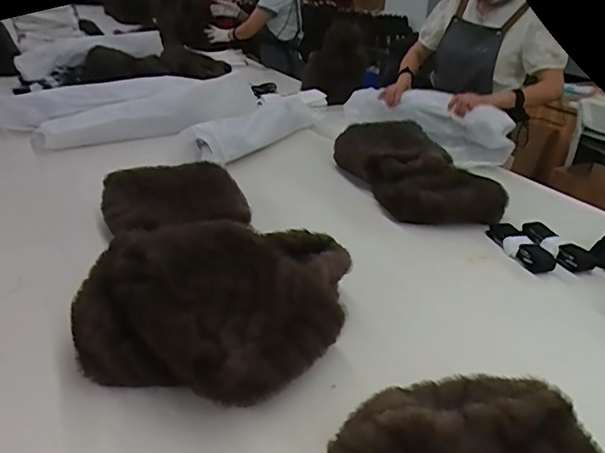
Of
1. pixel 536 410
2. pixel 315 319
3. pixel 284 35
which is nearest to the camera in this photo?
pixel 536 410

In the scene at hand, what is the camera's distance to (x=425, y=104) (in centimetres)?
150.4

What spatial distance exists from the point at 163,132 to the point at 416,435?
1253 mm

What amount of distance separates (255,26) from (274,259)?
2.120 metres

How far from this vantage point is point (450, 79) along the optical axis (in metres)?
1.590

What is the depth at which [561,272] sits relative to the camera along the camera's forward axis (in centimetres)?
94.9

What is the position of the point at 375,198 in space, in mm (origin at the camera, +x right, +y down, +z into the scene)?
(174, -68, 1167)

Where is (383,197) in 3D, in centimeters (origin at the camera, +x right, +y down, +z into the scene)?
(19.1, -6.9, 115.4)

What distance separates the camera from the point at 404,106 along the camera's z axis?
5.101 feet

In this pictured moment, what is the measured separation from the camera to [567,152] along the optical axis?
2.434m

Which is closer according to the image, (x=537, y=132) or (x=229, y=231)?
(x=229, y=231)

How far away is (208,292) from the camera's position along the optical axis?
2.081ft

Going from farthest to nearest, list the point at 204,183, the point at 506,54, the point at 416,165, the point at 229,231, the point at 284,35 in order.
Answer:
the point at 284,35 > the point at 506,54 > the point at 416,165 > the point at 204,183 > the point at 229,231

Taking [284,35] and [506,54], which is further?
[284,35]

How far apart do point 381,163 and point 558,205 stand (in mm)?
583

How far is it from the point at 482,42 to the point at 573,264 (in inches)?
33.90

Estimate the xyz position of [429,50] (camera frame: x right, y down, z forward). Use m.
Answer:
(0.454, -0.629, 1.738)

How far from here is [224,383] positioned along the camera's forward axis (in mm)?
569

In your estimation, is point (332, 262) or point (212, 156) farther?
point (212, 156)

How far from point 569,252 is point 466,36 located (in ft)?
2.883

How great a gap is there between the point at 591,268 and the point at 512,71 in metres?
0.804

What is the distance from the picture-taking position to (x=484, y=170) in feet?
4.712

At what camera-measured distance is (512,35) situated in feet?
4.826
